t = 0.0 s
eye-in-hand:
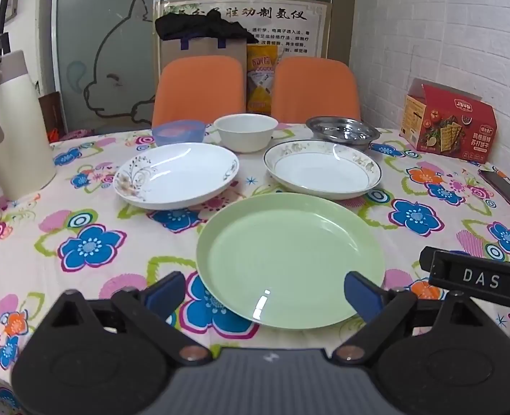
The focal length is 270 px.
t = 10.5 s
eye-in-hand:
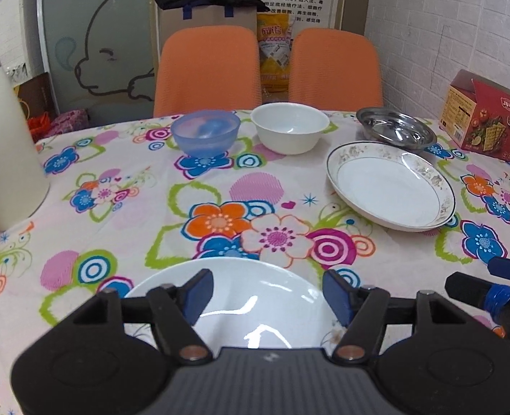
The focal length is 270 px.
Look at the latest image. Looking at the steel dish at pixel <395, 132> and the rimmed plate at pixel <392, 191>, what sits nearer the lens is the rimmed plate.
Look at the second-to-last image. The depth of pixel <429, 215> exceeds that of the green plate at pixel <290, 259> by 0.06m.
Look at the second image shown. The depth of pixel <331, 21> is 1.13m.
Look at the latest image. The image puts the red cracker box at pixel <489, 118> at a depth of 0.38m.
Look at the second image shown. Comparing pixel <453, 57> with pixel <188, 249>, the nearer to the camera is pixel <188, 249>.
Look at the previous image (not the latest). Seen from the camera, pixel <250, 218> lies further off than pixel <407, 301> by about 0.24m.
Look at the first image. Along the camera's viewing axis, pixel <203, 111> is 0.98m out.
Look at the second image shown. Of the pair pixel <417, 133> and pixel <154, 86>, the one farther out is pixel <154, 86>.
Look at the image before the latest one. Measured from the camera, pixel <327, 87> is 1.00m away.
